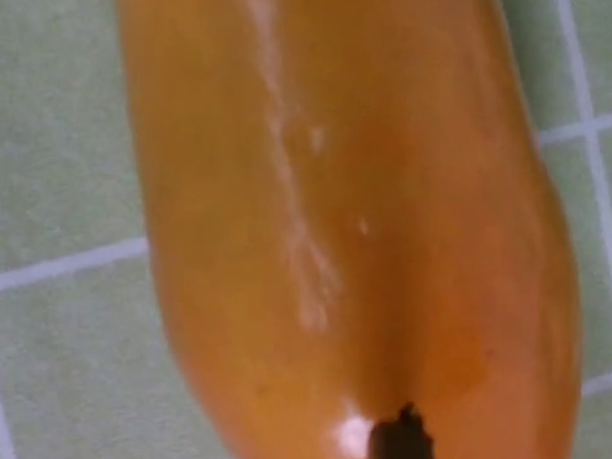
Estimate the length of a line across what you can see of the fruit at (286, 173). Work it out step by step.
Actual size: about 5.3 cm
Edge pixels: (142, 193), (533, 139)
Apparent size = sqrt((533 - 142)^2 + (193 - 139)^2) = 395 px
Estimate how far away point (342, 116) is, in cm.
13.7
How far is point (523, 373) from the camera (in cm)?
14.3
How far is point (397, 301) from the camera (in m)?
0.14
